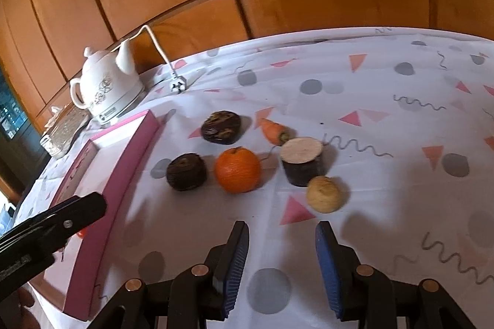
Q1. The patterned cloth @ 453,147 is the destination. Which way should the small tan potato be pushed: left or right?
A1. right

Q2. For the carrot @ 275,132, the stationary target, which direction must the patterned cloth @ 453,147 be moved horizontally in the image?
A2. left

Q3. Is the small tan potato too wide for the robot's fingers, which open to 4 cm?
A3. no

Q4. Should the carrot go down or up in the frame in order to reach the small tan potato?
A4. down

